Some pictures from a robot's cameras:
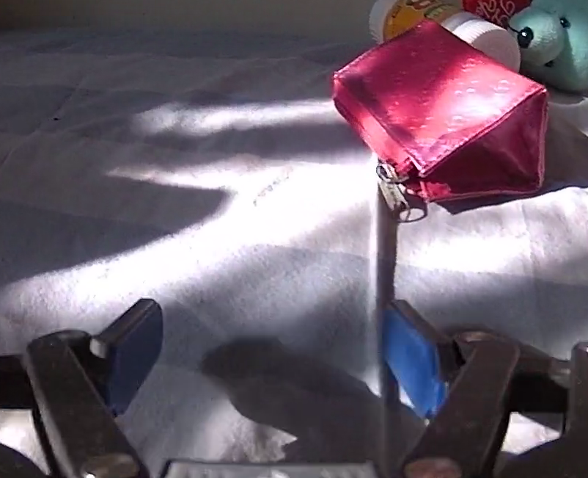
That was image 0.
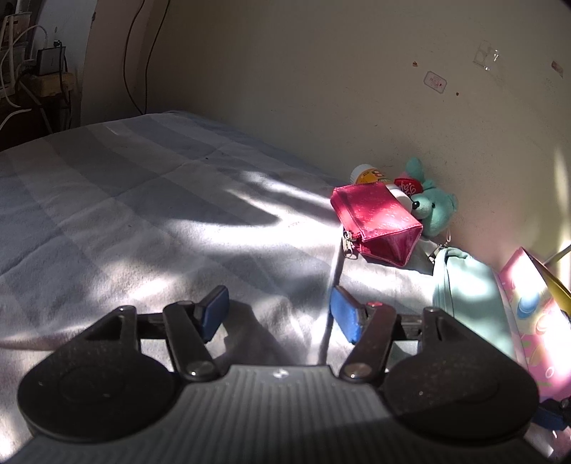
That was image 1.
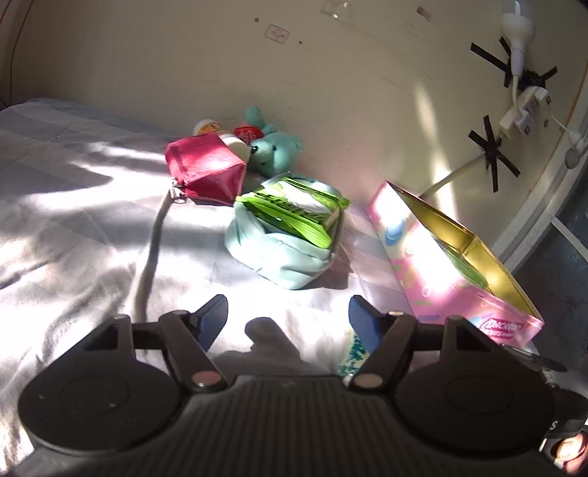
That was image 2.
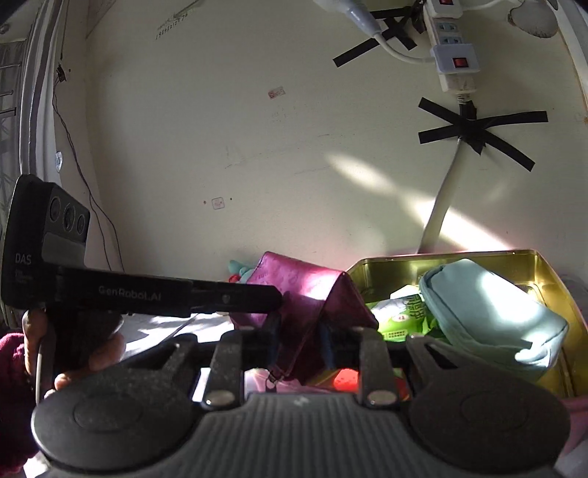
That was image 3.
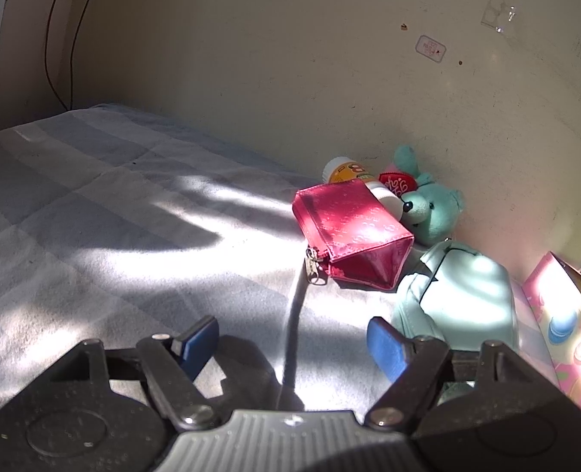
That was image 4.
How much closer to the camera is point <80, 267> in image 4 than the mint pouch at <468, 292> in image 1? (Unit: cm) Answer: 5.8
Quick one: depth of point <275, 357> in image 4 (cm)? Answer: 16.2
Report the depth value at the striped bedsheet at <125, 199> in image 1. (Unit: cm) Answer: 20.7
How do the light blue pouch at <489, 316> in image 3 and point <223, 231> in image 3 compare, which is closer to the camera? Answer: light blue pouch at <489, 316> in image 3
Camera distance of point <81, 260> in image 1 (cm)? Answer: 14.3
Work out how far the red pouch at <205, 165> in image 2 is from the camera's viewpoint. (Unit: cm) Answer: 27.0
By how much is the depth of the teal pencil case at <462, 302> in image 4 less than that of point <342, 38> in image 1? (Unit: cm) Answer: 8.4
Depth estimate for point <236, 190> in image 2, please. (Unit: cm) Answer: 28.9
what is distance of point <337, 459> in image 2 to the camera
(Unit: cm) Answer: 3.8
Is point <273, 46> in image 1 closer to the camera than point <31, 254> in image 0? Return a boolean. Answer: False
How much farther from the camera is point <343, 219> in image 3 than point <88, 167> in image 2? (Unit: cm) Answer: 23.4
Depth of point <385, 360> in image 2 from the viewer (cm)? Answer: 7.0
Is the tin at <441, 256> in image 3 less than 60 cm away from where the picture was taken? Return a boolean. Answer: True
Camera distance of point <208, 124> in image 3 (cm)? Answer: 50.7
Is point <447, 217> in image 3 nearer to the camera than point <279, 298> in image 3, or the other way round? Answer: point <279, 298> in image 3
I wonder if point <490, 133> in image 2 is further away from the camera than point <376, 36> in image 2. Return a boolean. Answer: True
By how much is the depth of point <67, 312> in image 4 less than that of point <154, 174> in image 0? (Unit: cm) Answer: 11.5
